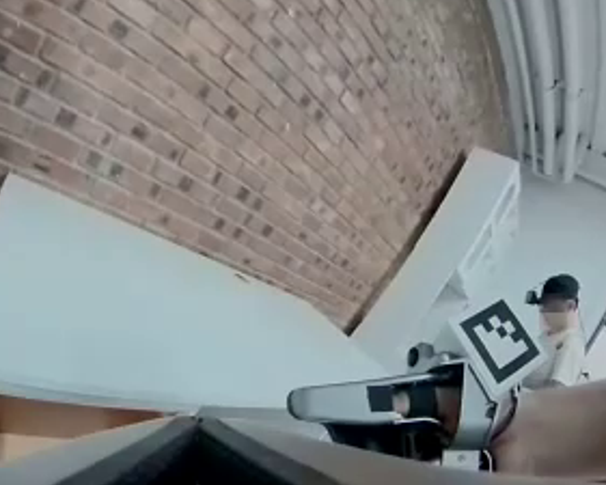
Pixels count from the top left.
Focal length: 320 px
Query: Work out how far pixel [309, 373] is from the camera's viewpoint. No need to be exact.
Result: The camera sees pixel [309, 373] at a depth of 65 cm.
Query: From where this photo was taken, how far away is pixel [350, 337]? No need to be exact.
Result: The camera sees pixel [350, 337] at a depth of 185 cm.
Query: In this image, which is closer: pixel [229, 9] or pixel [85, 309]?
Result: Between pixel [229, 9] and pixel [85, 309], the lens is nearest to pixel [85, 309].
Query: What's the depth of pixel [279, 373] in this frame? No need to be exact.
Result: In camera coordinates, pixel [279, 373] has a depth of 55 cm.
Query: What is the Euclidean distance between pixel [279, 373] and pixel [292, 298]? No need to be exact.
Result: A string stretched from pixel [279, 373] to pixel [292, 298] would measure 76 cm.
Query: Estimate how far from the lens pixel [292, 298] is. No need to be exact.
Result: Looking through the camera, pixel [292, 298] is about 131 cm away.
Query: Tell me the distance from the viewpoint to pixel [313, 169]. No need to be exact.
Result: The depth of pixel [313, 169] is 118 cm.
